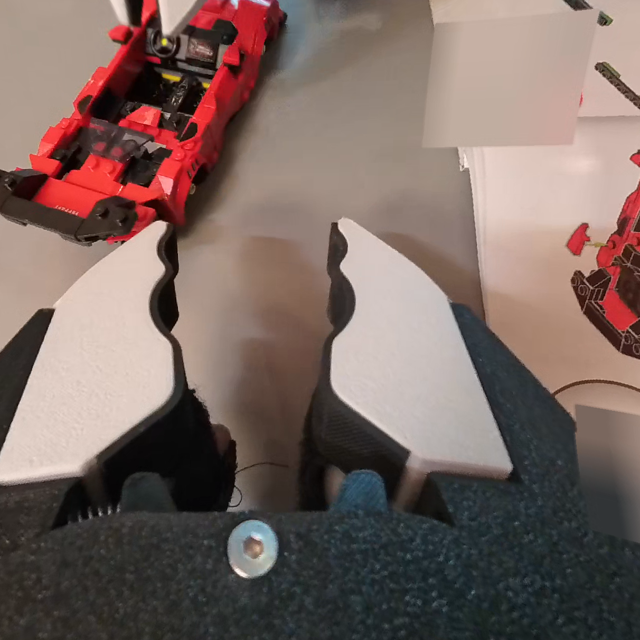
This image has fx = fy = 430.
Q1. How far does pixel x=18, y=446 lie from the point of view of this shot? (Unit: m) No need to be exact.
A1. 0.06

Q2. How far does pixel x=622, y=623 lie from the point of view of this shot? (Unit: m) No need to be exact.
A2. 0.06

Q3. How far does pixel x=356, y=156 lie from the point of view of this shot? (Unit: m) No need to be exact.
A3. 0.19

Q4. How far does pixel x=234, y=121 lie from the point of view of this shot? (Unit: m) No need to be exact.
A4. 0.20

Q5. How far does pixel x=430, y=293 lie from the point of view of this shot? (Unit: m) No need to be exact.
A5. 0.10

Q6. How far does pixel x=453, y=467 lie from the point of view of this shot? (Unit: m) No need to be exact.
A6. 0.07

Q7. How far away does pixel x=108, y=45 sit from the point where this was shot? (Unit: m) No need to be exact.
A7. 0.20

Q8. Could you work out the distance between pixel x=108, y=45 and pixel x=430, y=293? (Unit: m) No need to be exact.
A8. 0.23

